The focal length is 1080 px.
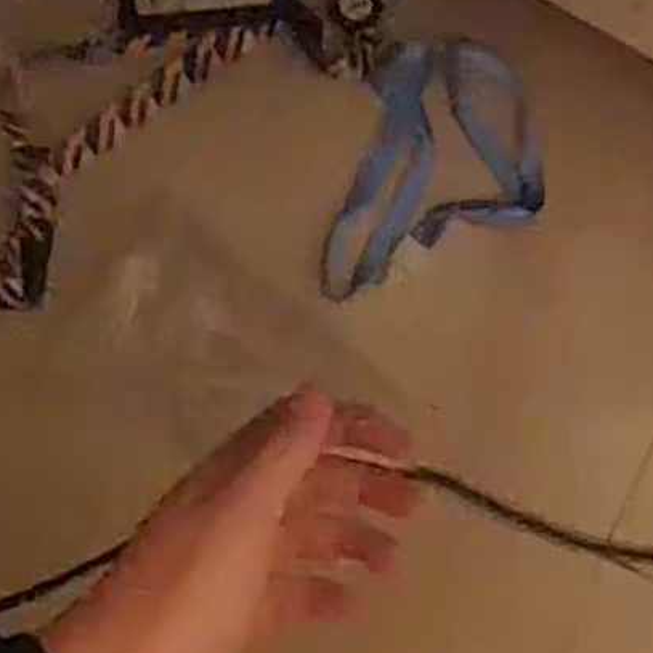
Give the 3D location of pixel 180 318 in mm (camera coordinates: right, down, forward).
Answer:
(-83, -5, 627)

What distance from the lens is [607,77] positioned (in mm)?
623

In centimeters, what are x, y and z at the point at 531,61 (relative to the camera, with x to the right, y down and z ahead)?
(12.2, -15.7, 62.7)

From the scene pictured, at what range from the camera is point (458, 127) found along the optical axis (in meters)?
0.64

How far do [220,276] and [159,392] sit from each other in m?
0.07

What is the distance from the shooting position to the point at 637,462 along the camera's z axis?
0.67m

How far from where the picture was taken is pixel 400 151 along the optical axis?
64.0 cm

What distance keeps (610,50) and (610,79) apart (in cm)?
1.7

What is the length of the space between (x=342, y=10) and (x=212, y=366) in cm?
22.0

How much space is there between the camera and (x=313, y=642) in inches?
26.98

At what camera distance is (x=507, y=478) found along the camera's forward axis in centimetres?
67.8

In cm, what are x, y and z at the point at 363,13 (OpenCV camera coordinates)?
(2.1, -18.3, 62.3)

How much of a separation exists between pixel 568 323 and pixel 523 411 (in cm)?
6.2

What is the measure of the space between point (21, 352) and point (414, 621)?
0.30 metres

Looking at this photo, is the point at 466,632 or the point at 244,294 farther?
the point at 466,632

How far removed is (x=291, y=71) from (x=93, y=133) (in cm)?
12.0

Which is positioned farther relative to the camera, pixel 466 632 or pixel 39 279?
pixel 466 632

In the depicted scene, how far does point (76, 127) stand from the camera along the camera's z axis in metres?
0.63

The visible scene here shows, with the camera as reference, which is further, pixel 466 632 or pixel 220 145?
pixel 466 632

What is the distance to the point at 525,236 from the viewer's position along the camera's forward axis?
0.66 m

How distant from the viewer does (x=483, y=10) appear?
0.62 m
